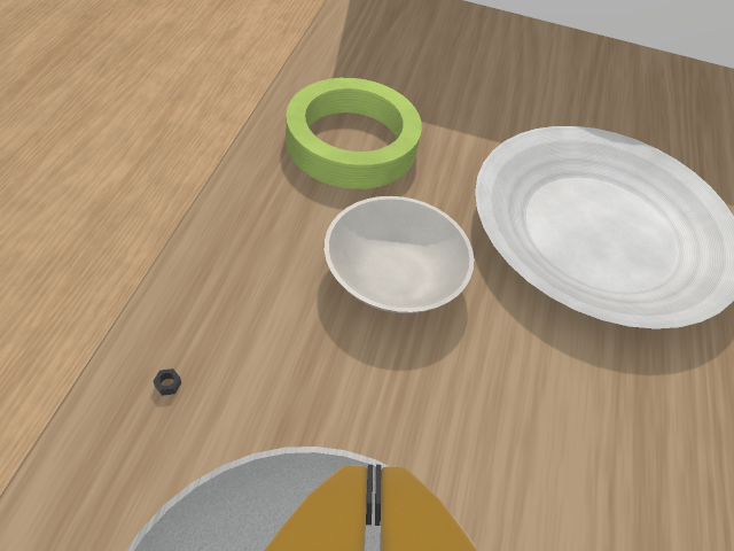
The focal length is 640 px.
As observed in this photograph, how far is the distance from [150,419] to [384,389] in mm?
133

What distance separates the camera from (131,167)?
1.314 metres

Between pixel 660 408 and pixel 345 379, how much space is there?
19.4 cm

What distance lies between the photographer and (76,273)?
1136 mm

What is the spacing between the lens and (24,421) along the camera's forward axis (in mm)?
962

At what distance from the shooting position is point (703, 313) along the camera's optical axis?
16.49 inches

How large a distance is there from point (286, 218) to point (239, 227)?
0.034 m

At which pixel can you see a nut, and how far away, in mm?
[165,375], 367 mm

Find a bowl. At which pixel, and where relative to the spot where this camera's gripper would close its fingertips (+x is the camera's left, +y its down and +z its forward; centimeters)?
(398, 254), offset (-2.0, -5.9, 29.9)

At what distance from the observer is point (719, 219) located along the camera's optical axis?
0.481 meters

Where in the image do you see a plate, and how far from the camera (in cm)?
[609, 226], 48.4 cm

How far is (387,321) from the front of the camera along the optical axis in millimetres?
412

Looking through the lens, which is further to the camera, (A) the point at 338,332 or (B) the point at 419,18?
(B) the point at 419,18

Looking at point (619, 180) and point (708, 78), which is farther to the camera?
point (708, 78)

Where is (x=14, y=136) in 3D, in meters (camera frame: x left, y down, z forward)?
(0.728, -0.288, 1.331)

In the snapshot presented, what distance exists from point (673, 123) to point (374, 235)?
32.3 cm

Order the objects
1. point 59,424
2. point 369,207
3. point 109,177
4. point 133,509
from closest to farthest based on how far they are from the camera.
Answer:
point 133,509
point 59,424
point 369,207
point 109,177

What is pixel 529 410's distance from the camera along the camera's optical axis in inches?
15.11

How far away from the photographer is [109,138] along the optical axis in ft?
4.457

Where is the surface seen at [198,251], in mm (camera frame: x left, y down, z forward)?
(112, -16, 430)
